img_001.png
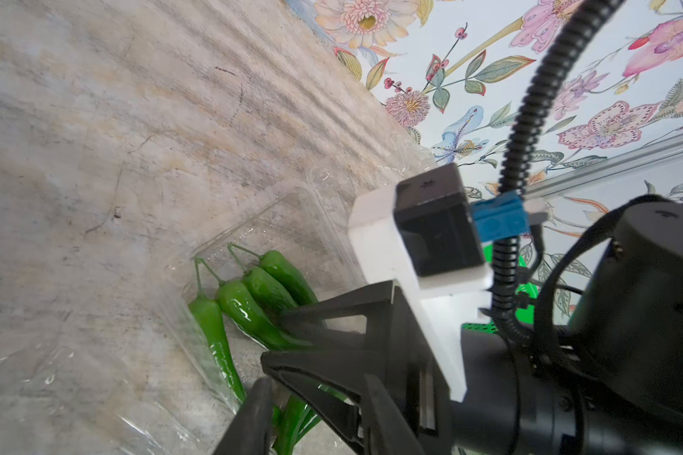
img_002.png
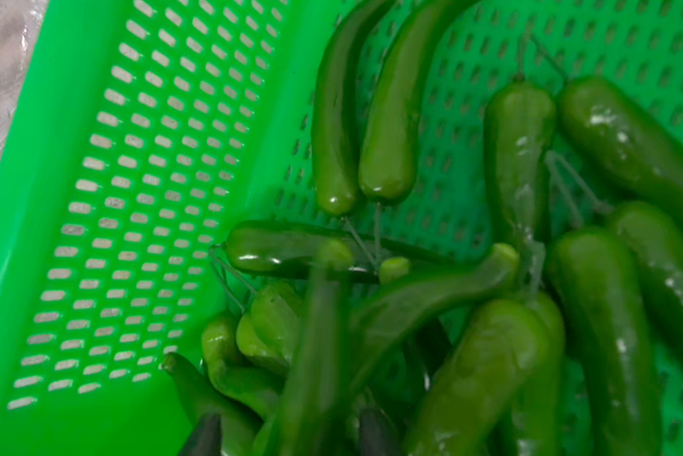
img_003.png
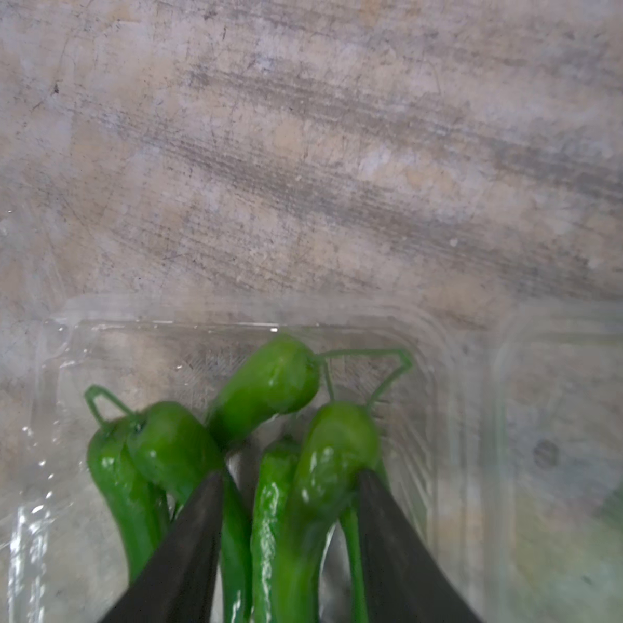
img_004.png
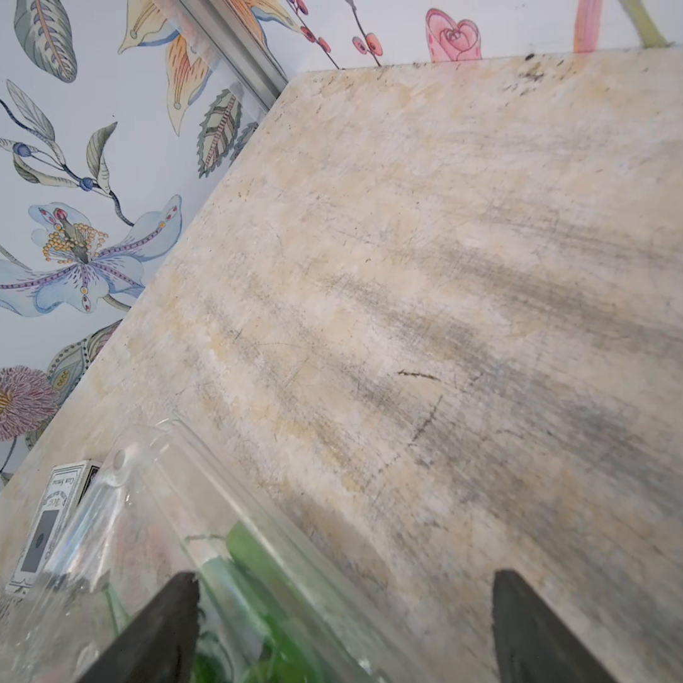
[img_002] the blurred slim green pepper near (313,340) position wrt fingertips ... right by 6 millimetres; up by 15 millimetres; forward by 16 millimetres
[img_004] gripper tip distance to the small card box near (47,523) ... 329 millimetres
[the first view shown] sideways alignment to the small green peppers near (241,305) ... left by 47 millimetres
